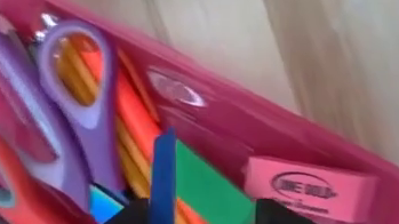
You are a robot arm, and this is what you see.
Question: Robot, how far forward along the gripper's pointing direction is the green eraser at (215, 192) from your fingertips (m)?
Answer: Roughly 0.041 m.

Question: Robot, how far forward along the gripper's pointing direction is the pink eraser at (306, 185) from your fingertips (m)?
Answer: Roughly 0.039 m.

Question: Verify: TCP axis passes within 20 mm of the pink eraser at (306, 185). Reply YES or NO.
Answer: NO.

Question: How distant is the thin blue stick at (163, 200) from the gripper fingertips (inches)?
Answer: Roughly 0.6 in.

